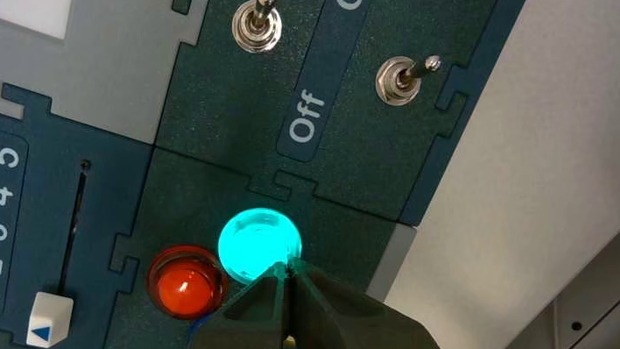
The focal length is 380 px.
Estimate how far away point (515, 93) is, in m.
0.224
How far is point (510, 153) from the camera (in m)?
0.236
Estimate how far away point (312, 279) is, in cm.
11.5
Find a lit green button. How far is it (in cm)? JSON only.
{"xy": [258, 244], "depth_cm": 14.4}
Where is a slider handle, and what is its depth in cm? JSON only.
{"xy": [51, 319], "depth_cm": 14.1}
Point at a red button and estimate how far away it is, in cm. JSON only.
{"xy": [186, 283], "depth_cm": 14.6}
